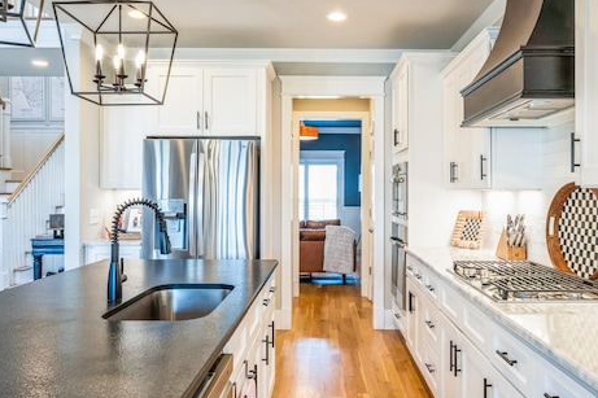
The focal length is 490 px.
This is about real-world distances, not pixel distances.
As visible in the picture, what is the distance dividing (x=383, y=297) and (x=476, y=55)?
2577 mm

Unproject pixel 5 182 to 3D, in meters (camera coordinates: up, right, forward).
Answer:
(0.24, -4.15, 7.19)

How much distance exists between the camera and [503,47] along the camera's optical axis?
213cm

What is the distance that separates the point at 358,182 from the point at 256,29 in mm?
6575

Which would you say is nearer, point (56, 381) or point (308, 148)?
point (56, 381)

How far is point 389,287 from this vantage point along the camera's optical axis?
4.68m

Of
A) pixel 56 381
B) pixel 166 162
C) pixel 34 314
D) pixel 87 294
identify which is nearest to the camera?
pixel 56 381

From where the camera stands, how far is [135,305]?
78.8 inches

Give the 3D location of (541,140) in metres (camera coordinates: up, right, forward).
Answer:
(0.34, 1.42, 2.79)

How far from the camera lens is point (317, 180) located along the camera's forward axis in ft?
34.1

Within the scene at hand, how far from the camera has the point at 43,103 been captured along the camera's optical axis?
8.13 meters

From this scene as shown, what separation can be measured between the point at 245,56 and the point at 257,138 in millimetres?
907

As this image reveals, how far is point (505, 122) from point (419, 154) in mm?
1305

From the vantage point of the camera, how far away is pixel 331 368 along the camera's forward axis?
3.67 meters

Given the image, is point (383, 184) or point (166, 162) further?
point (383, 184)

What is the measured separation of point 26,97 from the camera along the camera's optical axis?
8151 mm

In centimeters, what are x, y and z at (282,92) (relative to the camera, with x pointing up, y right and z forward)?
(104, -16, 476)

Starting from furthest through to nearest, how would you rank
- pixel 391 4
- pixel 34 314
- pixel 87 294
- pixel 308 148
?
pixel 308 148 > pixel 391 4 > pixel 87 294 > pixel 34 314

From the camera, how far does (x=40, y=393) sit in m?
1.05

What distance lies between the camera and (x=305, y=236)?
6.94 m

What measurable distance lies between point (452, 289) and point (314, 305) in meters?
3.36

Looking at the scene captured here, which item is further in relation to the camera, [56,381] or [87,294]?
[87,294]

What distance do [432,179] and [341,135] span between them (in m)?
6.57
